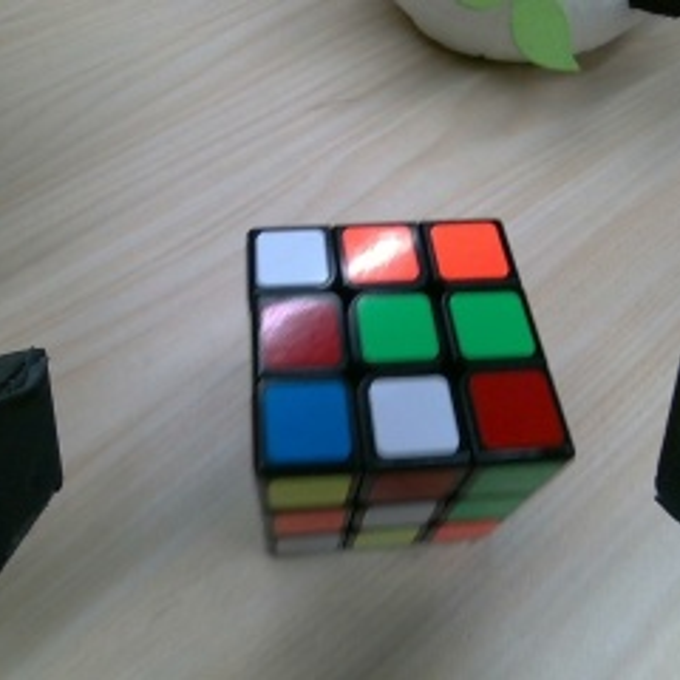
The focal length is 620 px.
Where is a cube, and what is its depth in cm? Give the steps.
Location: (398, 381)
Edge pixels: (253, 392), (550, 380)
Size in the image = √((550 - 253)² + (392 - 380)²) = 297 px
Actual size ≈ 5.5 cm
Distance = focal length · actual size / size in the image = 620 · 5.5 / 297 = 11.5 cm
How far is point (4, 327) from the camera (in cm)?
18.6
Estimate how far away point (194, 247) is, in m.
0.20
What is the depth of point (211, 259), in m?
0.20
